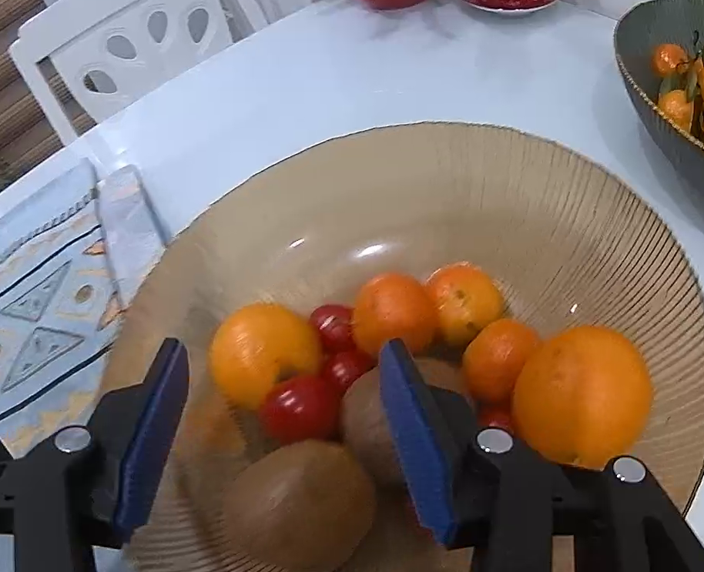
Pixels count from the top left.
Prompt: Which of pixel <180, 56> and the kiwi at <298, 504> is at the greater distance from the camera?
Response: Pixel <180, 56>

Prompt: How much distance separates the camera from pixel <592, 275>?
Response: 22.1 cm

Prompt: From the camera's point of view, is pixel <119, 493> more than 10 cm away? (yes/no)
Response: No

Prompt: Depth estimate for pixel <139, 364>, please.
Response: 21.9 cm

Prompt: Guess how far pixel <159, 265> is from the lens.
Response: 24.1 cm

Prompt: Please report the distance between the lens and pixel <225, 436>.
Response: 23.8 cm

